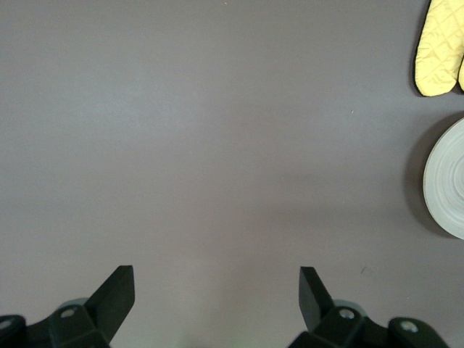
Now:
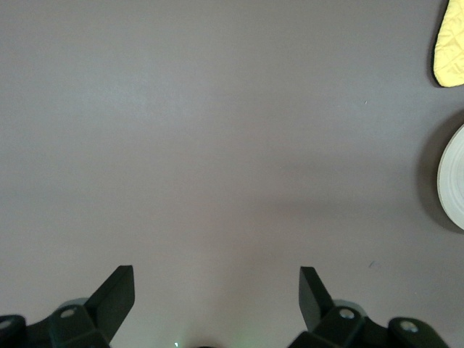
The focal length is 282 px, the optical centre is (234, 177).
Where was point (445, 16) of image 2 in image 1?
[423, 30]
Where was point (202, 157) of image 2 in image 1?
[195, 167]
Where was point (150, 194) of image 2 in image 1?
[144, 204]
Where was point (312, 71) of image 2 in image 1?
[300, 82]
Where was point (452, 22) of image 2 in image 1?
[430, 35]
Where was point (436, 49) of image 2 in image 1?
[417, 61]
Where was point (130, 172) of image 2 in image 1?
[124, 182]
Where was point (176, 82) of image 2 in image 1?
[169, 94]
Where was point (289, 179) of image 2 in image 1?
[280, 187]
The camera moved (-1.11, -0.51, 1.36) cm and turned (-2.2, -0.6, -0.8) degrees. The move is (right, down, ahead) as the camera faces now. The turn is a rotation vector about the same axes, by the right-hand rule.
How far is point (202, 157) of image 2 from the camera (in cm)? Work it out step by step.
Same point in image 1: (195, 167)
Lens distortion: small
Without the rotation = (195, 167) rotated by (2.2, 0.6, 0.8) degrees = (198, 156)
Shift in x = 198 − 202 = -4 px, too small to triangulate
Estimated depth ≈ 61.9 cm
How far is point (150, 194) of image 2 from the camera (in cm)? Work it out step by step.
Same point in image 1: (144, 204)
Lens distortion: small
Without the rotation = (144, 204) rotated by (2.2, 0.6, 0.8) degrees = (147, 192)
Shift in x = 147 − 150 = -3 px, too small to triangulate
Estimated depth ≈ 63.4 cm
